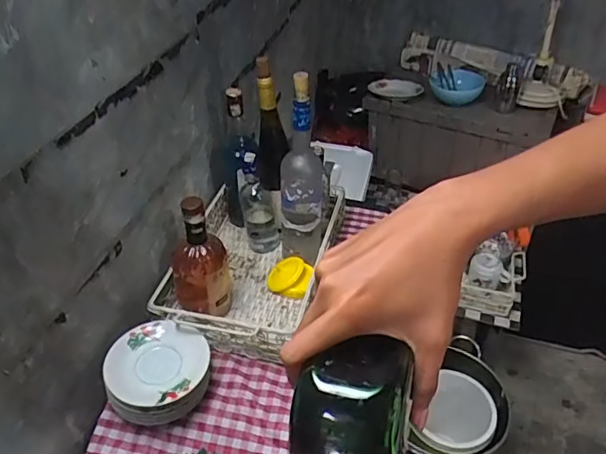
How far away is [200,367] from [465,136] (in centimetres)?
120.1

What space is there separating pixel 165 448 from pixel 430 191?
606mm

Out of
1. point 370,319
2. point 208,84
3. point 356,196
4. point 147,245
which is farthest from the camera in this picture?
point 356,196

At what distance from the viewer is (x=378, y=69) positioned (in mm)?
1849

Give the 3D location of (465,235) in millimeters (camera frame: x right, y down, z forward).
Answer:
(99, 5, 315)

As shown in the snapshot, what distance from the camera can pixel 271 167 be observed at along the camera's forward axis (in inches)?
38.86

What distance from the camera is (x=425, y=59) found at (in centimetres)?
183.0

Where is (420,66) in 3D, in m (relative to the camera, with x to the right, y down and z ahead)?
(0.416, -0.569, 1.832)

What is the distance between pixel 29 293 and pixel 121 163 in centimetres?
23.0

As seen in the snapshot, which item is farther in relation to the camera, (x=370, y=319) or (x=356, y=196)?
(x=356, y=196)

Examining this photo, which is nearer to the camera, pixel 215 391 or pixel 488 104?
pixel 215 391

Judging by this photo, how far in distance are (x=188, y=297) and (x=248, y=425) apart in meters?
0.249

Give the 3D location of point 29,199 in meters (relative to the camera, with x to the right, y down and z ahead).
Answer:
(-0.307, -0.031, 0.578)

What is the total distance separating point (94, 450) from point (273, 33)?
3.187 feet

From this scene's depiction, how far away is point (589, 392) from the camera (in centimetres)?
170.9

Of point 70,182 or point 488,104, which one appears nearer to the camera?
point 70,182

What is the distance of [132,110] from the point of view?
751 millimetres

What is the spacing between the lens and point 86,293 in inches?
28.39

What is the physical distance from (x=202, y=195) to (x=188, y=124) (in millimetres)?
162

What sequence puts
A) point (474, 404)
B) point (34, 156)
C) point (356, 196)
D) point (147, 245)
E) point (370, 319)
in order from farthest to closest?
point (356, 196)
point (474, 404)
point (147, 245)
point (34, 156)
point (370, 319)

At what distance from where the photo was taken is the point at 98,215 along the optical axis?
0.710 m

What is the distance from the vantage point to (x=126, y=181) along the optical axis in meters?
0.770

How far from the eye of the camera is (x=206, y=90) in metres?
0.995
